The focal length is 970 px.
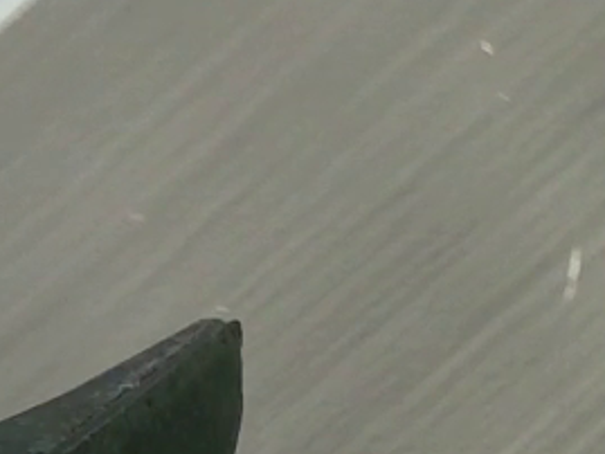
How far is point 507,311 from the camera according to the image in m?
0.45

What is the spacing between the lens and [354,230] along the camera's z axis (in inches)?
19.12

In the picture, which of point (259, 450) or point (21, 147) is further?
point (21, 147)

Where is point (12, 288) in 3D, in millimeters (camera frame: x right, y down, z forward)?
(-148, 33, 558)

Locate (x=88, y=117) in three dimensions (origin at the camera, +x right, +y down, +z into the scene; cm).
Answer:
(-11.2, -5.9, 56.6)

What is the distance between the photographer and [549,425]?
1.392ft

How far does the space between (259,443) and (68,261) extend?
0.487ft

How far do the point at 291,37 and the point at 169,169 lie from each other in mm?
94

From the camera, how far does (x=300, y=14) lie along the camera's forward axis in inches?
20.82

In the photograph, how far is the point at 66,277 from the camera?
54.6 cm

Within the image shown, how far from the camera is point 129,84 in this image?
0.56 metres

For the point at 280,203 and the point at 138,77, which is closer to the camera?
the point at 280,203

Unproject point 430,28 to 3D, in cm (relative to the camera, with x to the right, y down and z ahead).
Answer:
(6.6, -10.2, 49.6)

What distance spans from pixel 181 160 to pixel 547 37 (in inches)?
7.96

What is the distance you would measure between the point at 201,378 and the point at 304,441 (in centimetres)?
34.5

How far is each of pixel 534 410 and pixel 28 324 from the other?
27.2 cm

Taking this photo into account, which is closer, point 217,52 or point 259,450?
point 259,450

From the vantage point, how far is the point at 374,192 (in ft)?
1.60

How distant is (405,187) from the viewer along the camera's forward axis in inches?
18.90

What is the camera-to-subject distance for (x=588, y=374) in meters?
0.42

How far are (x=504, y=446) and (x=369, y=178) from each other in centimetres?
14.8
